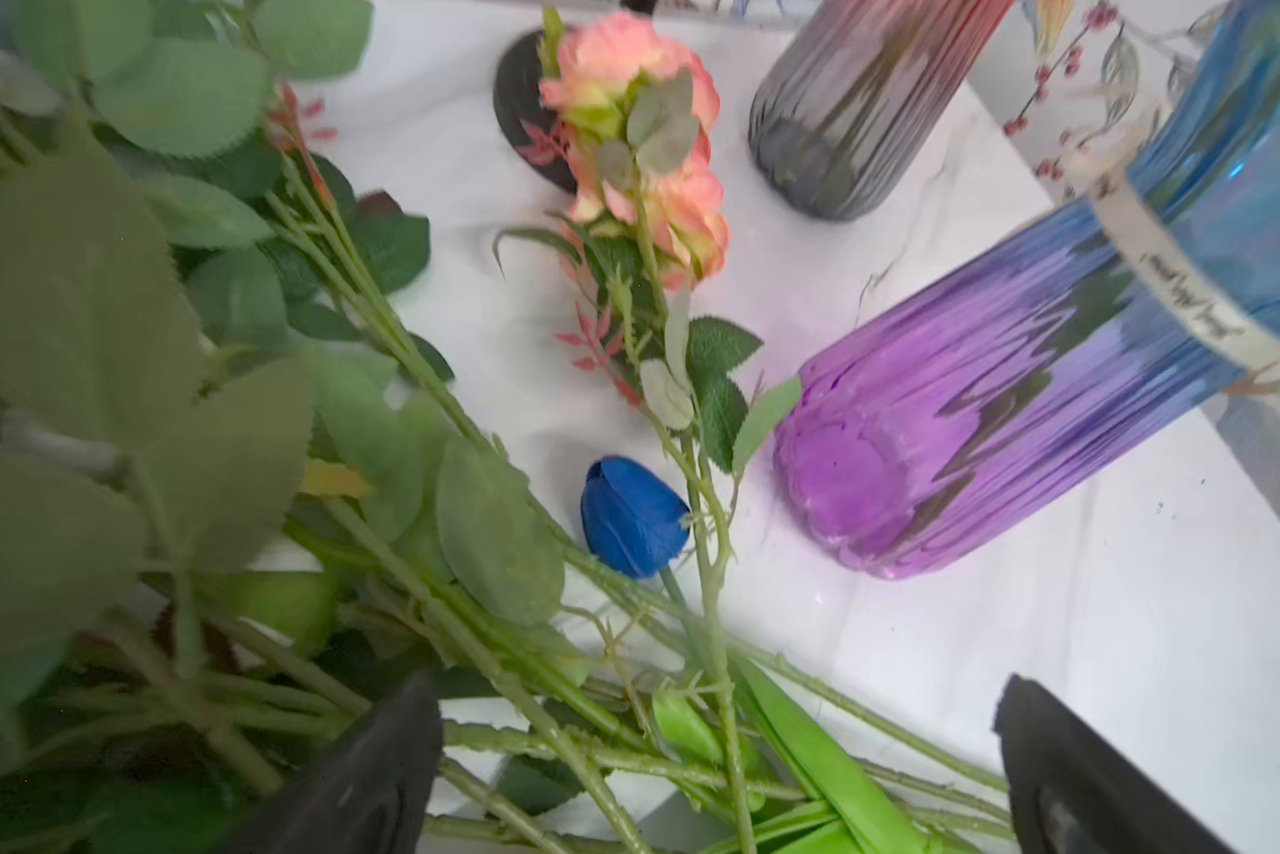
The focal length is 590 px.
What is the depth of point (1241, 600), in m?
0.400
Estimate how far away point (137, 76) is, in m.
0.155
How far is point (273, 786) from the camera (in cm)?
12.6
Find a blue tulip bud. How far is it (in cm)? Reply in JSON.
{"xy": [629, 515], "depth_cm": 20.2}
